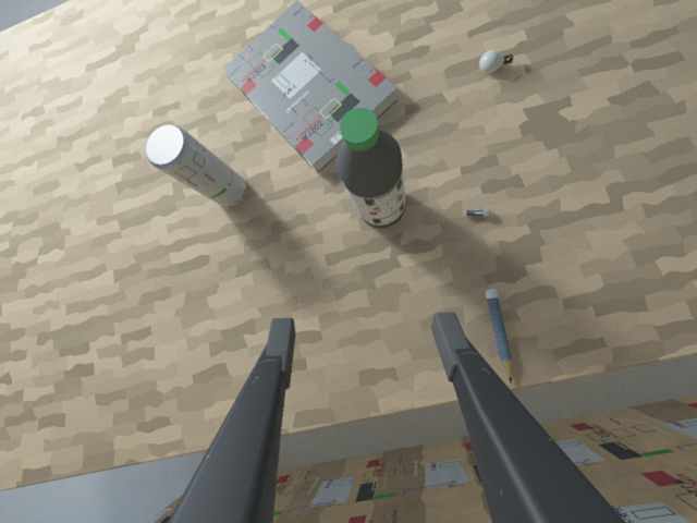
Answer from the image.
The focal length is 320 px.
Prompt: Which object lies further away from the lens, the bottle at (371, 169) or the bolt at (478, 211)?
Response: Of the bottle at (371, 169) and the bolt at (478, 211), the camera is farther from the bolt.

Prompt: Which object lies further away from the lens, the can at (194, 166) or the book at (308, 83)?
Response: Of the can at (194, 166) and the book at (308, 83), the camera is farther from the book.

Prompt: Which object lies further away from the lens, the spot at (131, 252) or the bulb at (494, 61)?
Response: Of the spot at (131, 252) and the bulb at (494, 61), the camera is farther from the spot at (131, 252).

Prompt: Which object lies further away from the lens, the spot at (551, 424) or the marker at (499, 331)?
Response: Of the spot at (551, 424) and the marker at (499, 331), the camera is farther from the spot at (551, 424).

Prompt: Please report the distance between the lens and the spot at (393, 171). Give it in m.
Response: From where the picture was taken, the spot at (393, 171) is about 0.296 m away.

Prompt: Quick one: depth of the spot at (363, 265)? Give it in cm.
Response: The spot at (363, 265) is at a depth of 42.5 cm.

